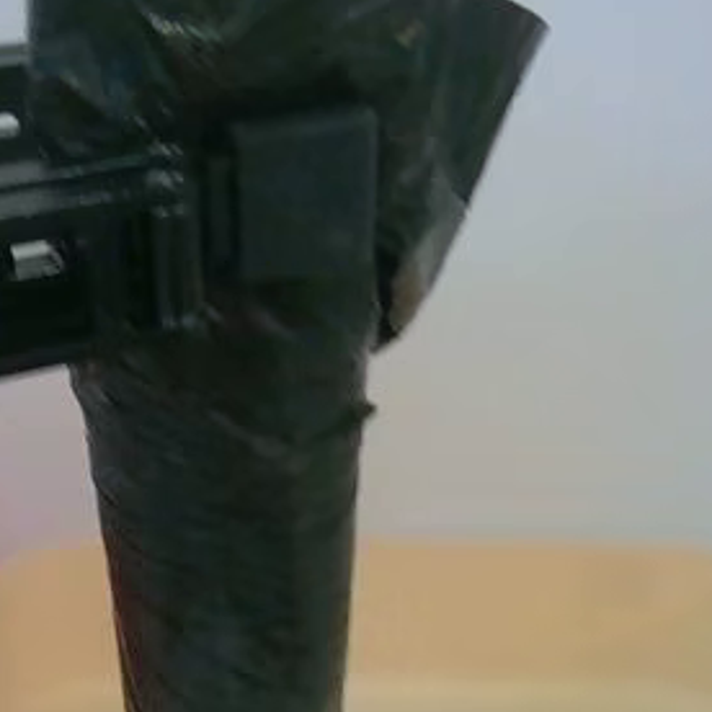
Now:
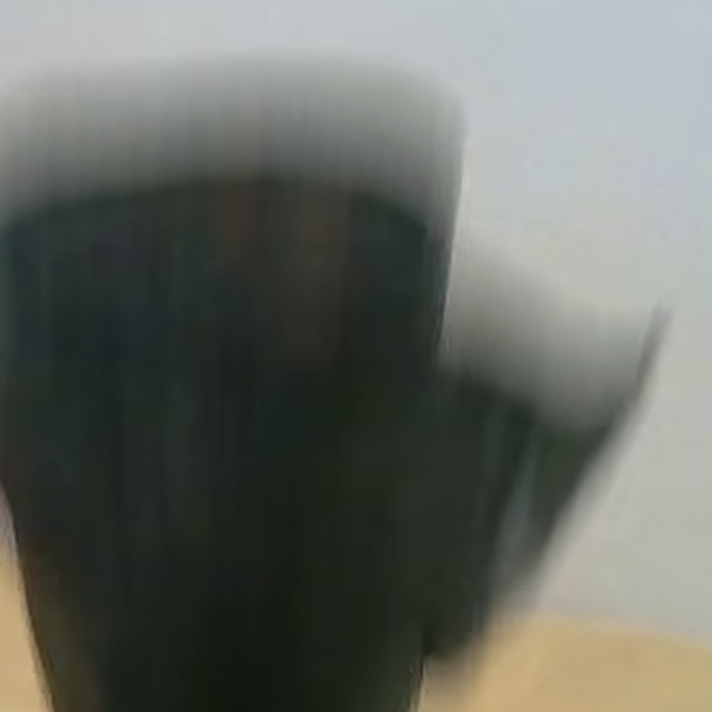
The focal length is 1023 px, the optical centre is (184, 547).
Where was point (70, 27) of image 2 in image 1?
hidden
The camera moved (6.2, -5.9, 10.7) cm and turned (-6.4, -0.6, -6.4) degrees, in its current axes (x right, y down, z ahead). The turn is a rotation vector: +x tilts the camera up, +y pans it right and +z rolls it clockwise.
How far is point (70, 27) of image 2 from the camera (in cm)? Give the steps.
Match in image 1: hidden, so can't triangulate
Estimated depth ≈ 33.1 cm
